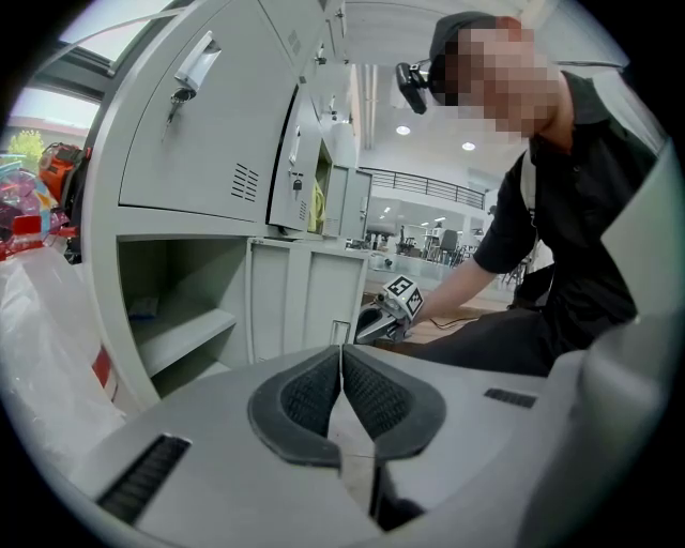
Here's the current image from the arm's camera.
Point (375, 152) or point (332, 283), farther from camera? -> point (375, 152)
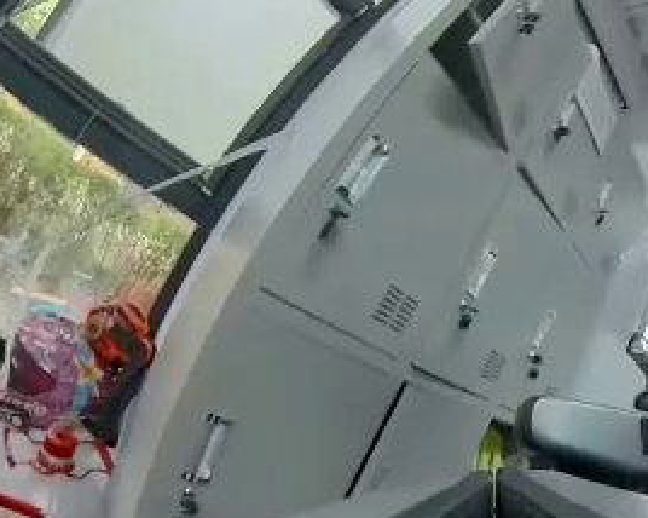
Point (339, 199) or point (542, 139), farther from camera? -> point (542, 139)
